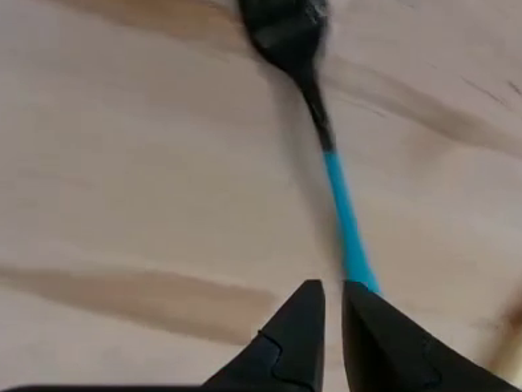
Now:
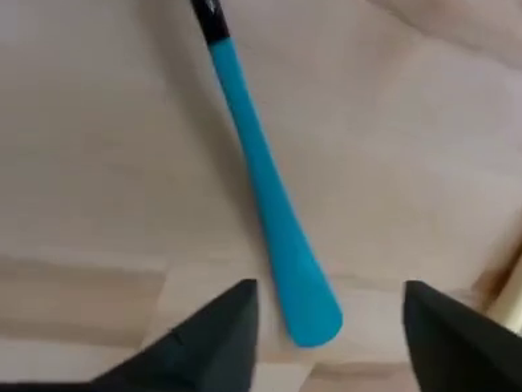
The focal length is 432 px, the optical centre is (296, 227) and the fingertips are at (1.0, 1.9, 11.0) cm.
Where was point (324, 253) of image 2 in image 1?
[385, 285]
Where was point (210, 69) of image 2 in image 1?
[320, 167]
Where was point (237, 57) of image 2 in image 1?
[340, 161]
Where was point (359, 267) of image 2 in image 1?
[409, 297]
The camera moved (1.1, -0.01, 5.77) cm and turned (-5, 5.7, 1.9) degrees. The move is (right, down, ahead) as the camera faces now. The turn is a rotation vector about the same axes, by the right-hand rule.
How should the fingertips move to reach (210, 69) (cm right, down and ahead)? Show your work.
Match in image 1: (320, 167)
Lens distortion: small
Corrected for the turn = (320, 167) rotated by (5, -5.7, -1.9) degrees = (274, 128)
Disparity in x = 274 − 210 = 64 px
Pixels from centre = 274 − 296 = -22 px
Depth = (focal length × move right − pixels from centre × move ahead) / disparity = (432 × 1.1 − (-22) × 5.77) / 64 = (475.2 − (-126.94)) / 64 = 602.14 / 64 = 9.4 cm
Right of the camera = (x − centre x) × depth / focal length = (210 − 296) × 9.4 / 432 = -1.9 cm
Down from the camera = (y − centre y) × depth / focal length = (69 − 227) × 9.4 / 432 = -3.4 cm
From the fingertips = (right, down, depth) − fingertips = (-1.9, -3.4, 9.4) − (1.0, 1.9, 11.0) = (-2.9, -5.3, -1.6) cm
Would closing now pinch that exact spot? no
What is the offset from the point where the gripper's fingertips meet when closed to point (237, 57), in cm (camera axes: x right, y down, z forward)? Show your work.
Match in image 1: (340, 161)
Lens distortion: small
Corrected for the turn = (340, 161) rotated by (5, -5.7, -1.9) degrees = (294, 121)
Disparity in y = 121 − 57 = 64 px
Pixels from centre = 121 − 227 = -106 px
Depth = (focal length × move down − pixels from centre × move ahead) / disparity = (432 × (-0.01) − (-106) × 5.77) / 64 = (-4.32 − (-611.62)) / 64 = 607.3 / 64 = 9.5 cm
Right of the camera = (x − centre x) × depth / focal length = (237 − 296) × 9.5 / 432 = -1.3 cm
Down from the camera = (y − centre y) × depth / focal length = (57 − 227) × 9.5 / 432 = -3.7 cm
From the fingertips = (right, down, depth) − fingertips = (-1.3, -3.7, 9.5) − (1.0, 1.9, 11.0) = (-2.3, -5.6, -1.5) cm
Would closing now pinch that exact spot? no
